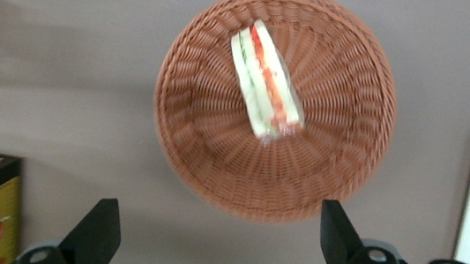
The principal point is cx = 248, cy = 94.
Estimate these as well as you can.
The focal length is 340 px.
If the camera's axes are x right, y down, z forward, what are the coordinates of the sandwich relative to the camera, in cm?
[2.0, -1.2, 36.8]
